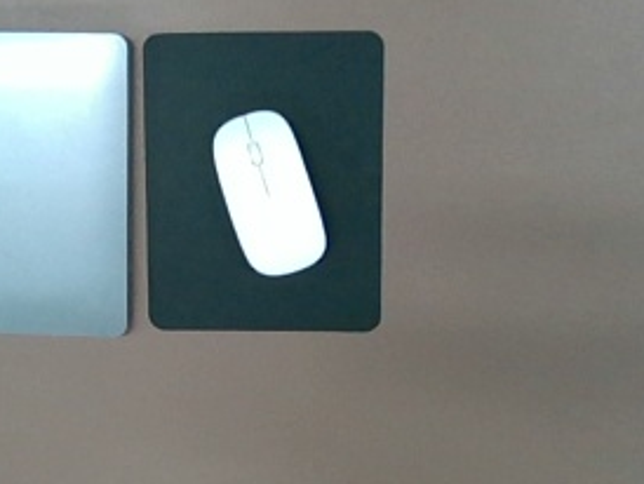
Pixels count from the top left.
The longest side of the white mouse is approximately 10.9 centimeters.
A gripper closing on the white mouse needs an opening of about 5.6 centimeters.
